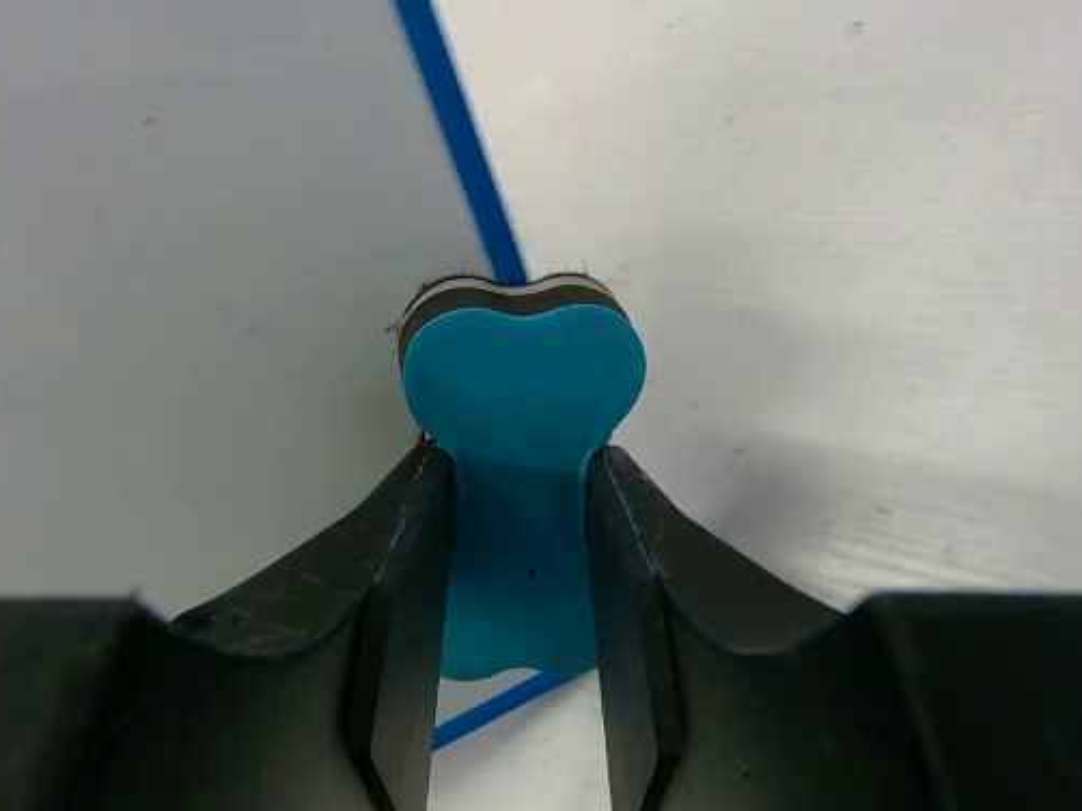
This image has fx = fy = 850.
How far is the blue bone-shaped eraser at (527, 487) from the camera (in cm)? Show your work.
Physical size ≈ 6.6 cm
Opposite edges: (518, 286), (536, 668)
Size in the image = √((536 - 518)² + (668 - 286)²) = 382 px
Distance from the camera = focal length · physical size / size in the image = 850 · 6.6 / 382 = 14.7 cm
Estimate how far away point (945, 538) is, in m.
0.164
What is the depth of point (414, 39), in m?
0.133
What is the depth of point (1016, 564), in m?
0.156
